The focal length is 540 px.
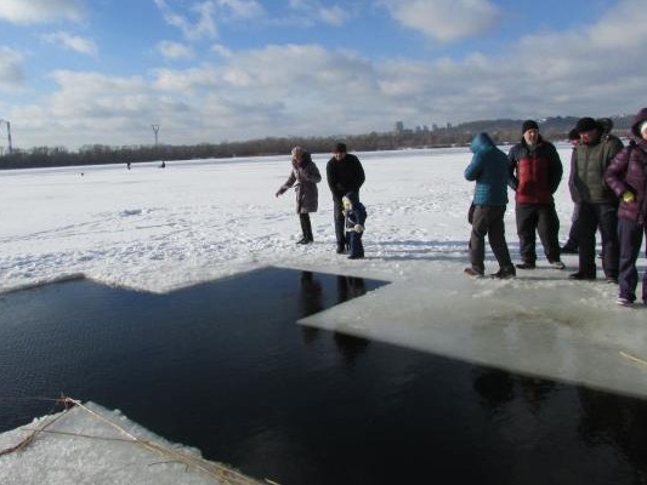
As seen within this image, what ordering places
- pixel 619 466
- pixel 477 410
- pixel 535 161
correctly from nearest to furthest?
pixel 619 466
pixel 477 410
pixel 535 161

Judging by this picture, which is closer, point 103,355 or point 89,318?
point 103,355

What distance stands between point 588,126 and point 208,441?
17.1 feet

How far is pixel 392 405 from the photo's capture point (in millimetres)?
3434

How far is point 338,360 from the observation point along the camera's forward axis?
4178 millimetres

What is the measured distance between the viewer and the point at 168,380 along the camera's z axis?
12.8 feet

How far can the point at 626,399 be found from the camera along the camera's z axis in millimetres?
3445

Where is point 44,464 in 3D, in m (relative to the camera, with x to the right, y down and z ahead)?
(-1.52, 1.21, 2.90)

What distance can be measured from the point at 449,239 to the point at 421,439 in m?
6.33

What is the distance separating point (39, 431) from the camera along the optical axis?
3.20 metres

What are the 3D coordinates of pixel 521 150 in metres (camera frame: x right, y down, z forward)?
(2.41, -1.12, 6.73)

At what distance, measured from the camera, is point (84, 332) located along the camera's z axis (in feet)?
16.4

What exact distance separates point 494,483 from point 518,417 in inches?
27.9

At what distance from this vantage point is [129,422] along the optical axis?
3.28m

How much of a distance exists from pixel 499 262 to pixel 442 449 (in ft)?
12.9

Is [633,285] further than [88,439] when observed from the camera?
Yes

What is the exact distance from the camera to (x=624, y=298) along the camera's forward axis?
5245 mm

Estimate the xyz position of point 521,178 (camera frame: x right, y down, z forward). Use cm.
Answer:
(239, -77, 666)

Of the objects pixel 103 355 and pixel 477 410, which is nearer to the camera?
pixel 477 410

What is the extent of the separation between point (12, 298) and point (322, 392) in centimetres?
447

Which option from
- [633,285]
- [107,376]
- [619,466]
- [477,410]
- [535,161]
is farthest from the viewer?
[535,161]

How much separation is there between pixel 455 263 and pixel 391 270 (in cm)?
93

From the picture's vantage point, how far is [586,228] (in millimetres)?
6059
